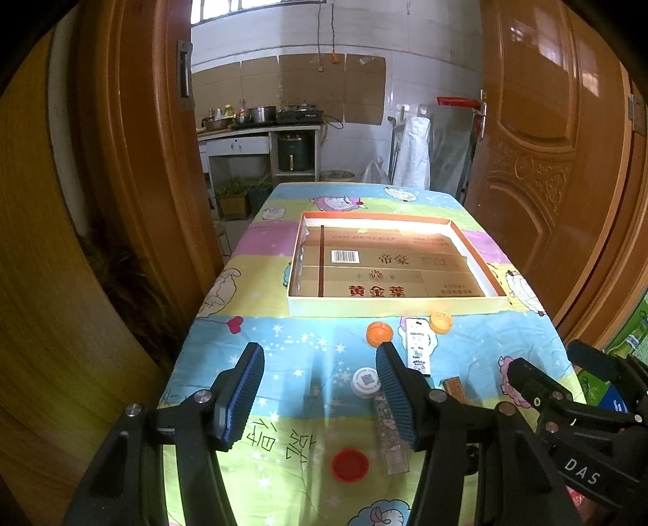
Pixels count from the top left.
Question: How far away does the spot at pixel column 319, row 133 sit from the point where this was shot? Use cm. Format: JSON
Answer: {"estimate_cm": 145.5}

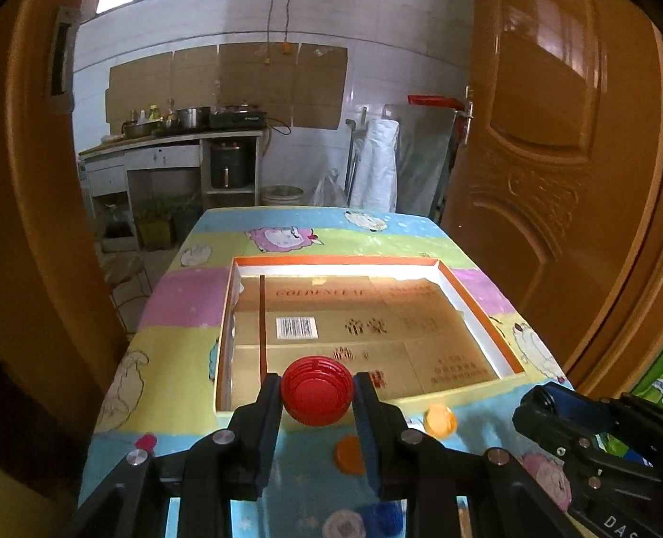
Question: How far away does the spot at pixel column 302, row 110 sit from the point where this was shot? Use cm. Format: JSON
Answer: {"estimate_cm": 184.7}

